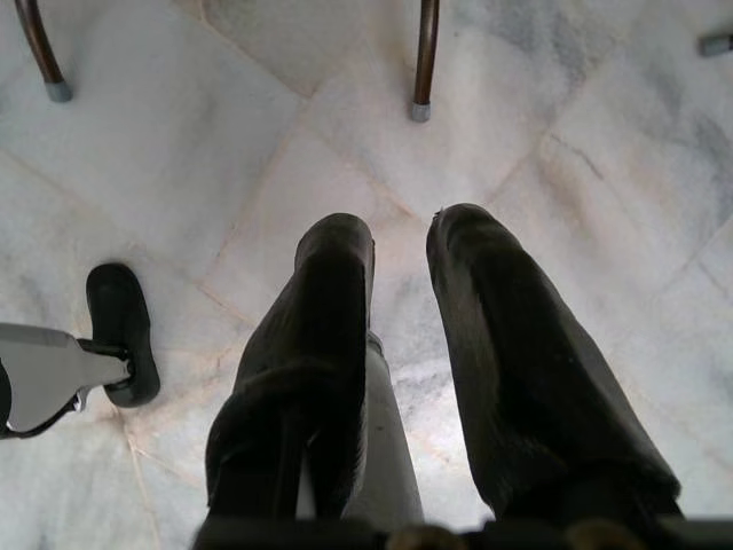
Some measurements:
Question: What's the range from the camera to the spot at pixel [363, 143] in meters? Leave out the unit.
Answer: 0.631

Question: Is there a pale marble floor in view?
Answer: yes

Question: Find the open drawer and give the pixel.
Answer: open drawer not visible

